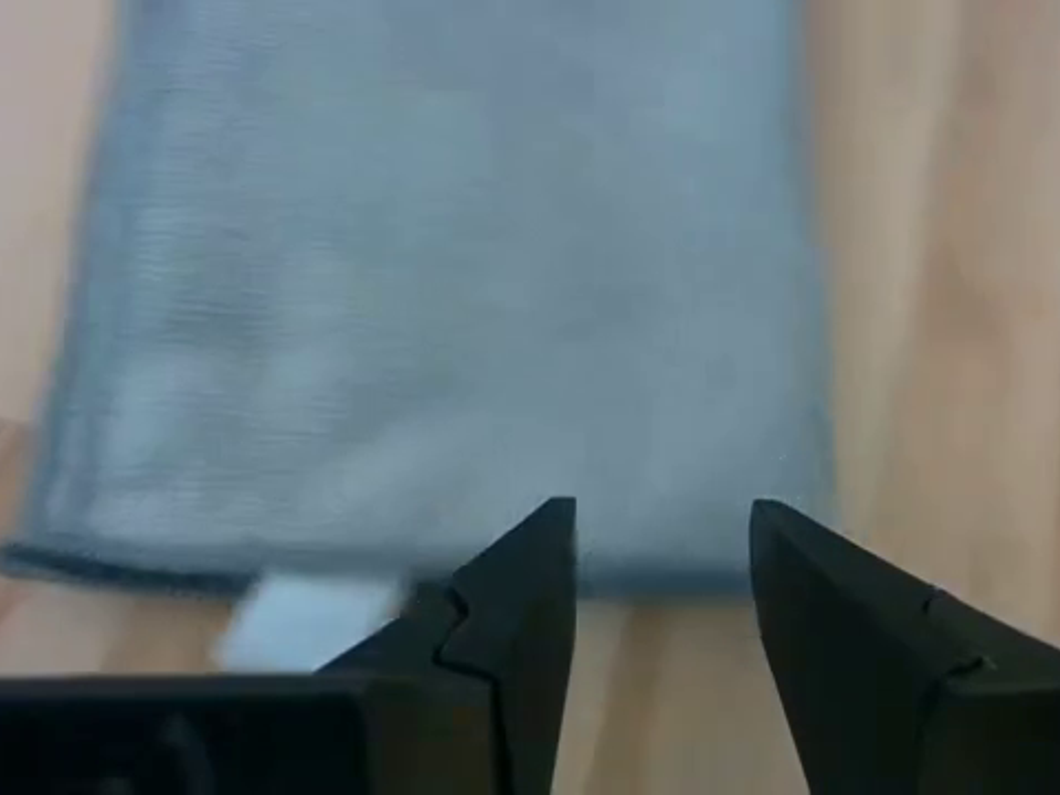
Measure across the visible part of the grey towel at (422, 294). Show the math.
Real size ≈ 15.2 cm
Endpoints: (76, 294), (824, 294)
Size in the image = 824 - 76 = 748 px
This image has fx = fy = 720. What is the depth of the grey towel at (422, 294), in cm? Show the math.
Depth = focal length · real size / size in the image = 720 · 15.2 / 748 = 14.6 cm
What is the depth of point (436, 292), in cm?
14.5
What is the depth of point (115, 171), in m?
0.139
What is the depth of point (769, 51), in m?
0.175
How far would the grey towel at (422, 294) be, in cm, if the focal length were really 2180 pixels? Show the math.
Depth = focal length · real size / size in the image = 2180 · 15.2 / 748 = 44.3 cm
